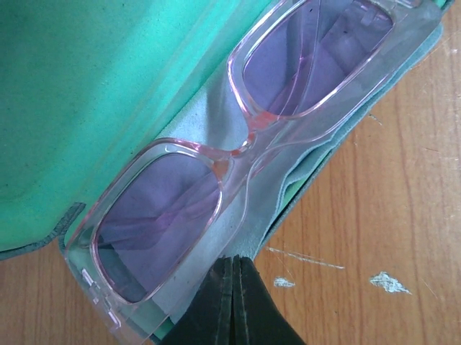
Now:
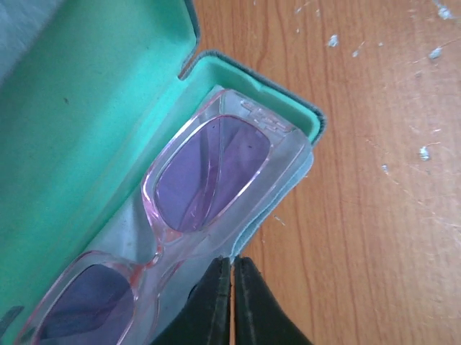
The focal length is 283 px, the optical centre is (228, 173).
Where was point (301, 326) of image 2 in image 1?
[399, 239]
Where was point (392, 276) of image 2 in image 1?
out of view
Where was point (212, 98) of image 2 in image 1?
out of view
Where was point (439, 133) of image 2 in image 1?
out of view
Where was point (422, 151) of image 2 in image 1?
out of view
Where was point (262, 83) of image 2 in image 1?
out of view
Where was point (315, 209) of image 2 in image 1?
[420, 106]
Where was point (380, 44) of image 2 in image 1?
out of view
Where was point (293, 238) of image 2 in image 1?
[392, 139]
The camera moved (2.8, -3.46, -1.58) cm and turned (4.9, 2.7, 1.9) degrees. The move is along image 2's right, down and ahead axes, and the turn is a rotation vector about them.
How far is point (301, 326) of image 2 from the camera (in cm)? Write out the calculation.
Same point in image 1: (399, 239)
Lens distortion: small
Without the rotation = (399, 239) rotated by (-4.9, -2.7, -1.9) degrees = (387, 257)
Parallax in x = 387 − 301 = 86 px
Pixels from centre = 387 − 228 = 159 px
Depth = (focal length × move right − pixels from centre × move ahead) ÷ parallax = (283 × 2.8 − 159 × (-1.58)) ÷ 86 = (792.4 − (-251.22)) ÷ 86 = 1043.62 ÷ 86 = 12.1 cm
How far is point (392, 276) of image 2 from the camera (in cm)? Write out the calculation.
Same point in image 1: out of view, so can't triangulate
Depth ≈ 11.8 cm
